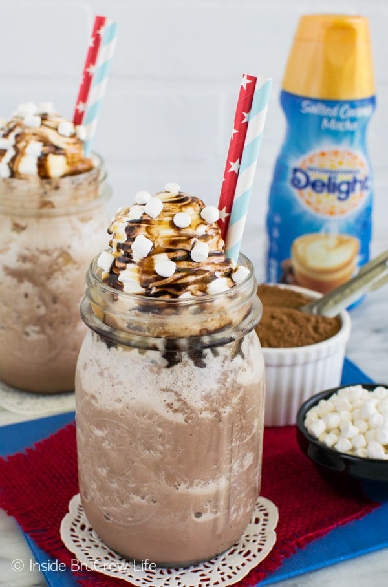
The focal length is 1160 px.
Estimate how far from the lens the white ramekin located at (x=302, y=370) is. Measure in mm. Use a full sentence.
The camera sees the white ramekin located at (x=302, y=370) at a depth of 613mm.
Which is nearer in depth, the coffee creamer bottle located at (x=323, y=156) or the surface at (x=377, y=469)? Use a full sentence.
Between the coffee creamer bottle located at (x=323, y=156) and the surface at (x=377, y=469), the one more in the foreground is the surface at (x=377, y=469).
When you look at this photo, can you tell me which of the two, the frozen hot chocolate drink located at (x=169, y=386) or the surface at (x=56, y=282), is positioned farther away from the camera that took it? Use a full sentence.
When the frozen hot chocolate drink located at (x=169, y=386) and the surface at (x=56, y=282) are compared by camera distance, the farther is the surface at (x=56, y=282).
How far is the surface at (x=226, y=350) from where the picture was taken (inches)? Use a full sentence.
The surface at (x=226, y=350) is at a depth of 18.5in.
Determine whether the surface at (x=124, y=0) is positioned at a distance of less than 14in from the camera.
no
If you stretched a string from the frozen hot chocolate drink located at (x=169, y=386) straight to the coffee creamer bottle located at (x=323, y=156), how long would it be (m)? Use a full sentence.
The coffee creamer bottle located at (x=323, y=156) lies at a distance from the frozen hot chocolate drink located at (x=169, y=386) of about 0.298m.
